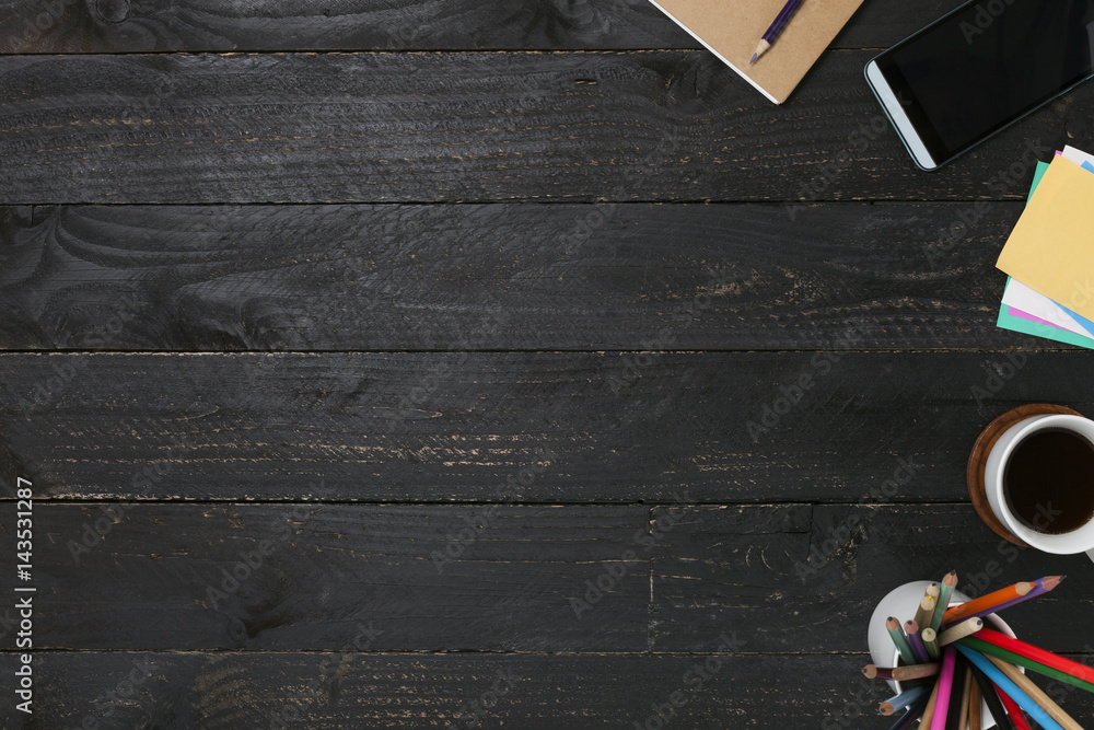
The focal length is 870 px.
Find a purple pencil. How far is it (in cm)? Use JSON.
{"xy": [1031, 594], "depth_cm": 39.8}
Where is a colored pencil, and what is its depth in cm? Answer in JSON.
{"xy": [986, 603], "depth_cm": 42.5}
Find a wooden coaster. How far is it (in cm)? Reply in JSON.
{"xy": [982, 461], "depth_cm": 53.6}
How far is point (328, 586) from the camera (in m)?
0.562
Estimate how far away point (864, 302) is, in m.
0.556
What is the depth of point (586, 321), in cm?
55.9
